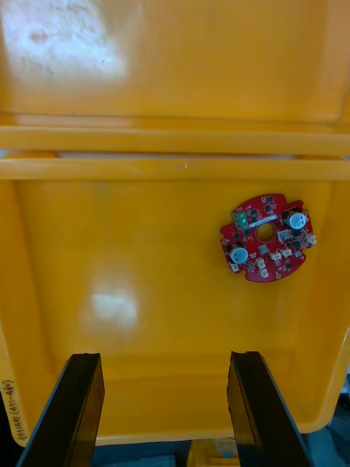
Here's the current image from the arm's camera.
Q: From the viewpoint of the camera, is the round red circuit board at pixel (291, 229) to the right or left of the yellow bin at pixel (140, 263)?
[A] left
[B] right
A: [B]
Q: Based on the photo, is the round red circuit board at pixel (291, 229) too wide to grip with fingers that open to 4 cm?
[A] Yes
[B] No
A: [A]
